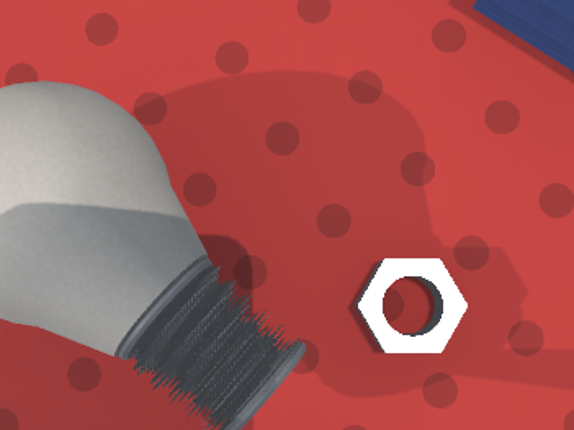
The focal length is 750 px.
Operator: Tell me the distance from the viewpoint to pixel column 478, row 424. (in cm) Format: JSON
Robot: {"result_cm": 16.1}
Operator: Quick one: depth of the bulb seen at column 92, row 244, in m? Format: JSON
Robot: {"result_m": 0.125}
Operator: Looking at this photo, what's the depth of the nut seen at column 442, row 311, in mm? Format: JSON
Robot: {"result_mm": 154}
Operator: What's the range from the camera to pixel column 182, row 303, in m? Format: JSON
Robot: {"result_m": 0.132}
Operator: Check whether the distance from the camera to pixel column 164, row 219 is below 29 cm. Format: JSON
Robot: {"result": true}
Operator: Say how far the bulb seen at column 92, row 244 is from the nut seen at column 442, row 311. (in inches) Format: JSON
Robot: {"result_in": 2.9}
